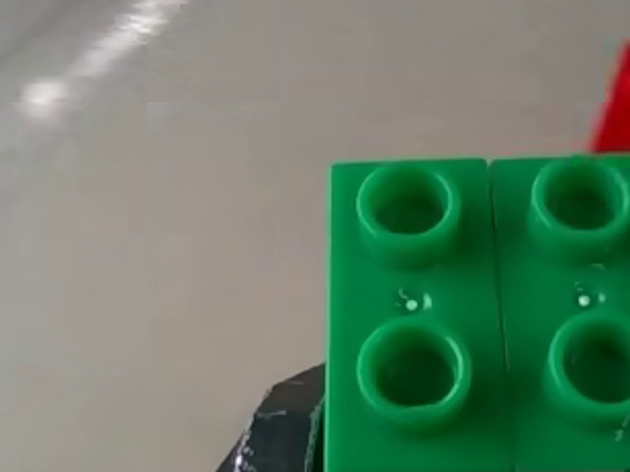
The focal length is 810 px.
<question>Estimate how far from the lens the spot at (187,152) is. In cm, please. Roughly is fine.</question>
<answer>23</answer>
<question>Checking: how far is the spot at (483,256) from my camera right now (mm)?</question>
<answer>78</answer>
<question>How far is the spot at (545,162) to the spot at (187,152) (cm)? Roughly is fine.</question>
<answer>16</answer>
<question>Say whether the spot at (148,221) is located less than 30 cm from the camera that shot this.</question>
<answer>yes</answer>
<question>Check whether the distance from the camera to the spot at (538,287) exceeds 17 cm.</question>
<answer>no</answer>
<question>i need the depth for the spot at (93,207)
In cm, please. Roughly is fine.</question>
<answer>22</answer>
